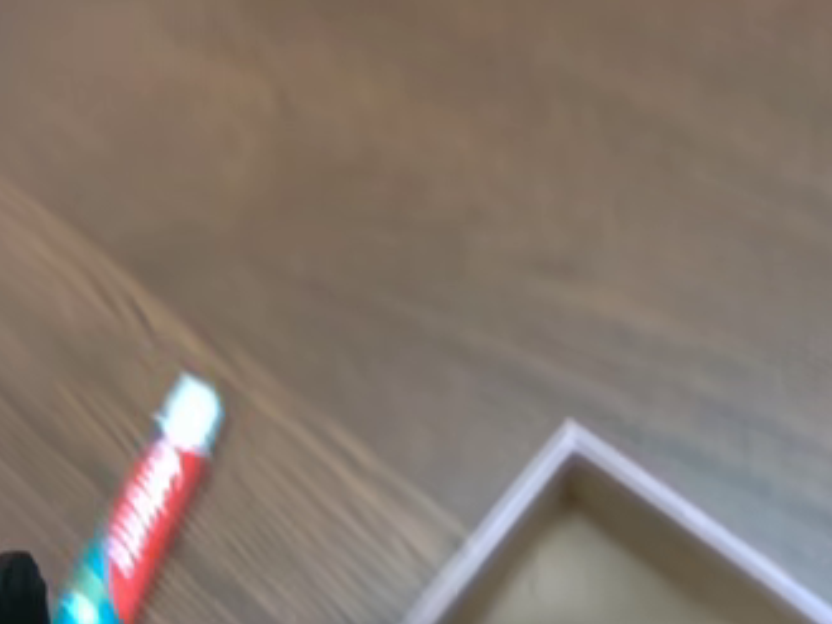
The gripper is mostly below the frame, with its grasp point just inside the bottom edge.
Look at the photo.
Q1. How should the TCP move, along its own three axes, to reach the toothpaste tube at pixel <94, 622>?
A1. Move the gripper 140 mm left, 174 mm down and 157 mm forward.

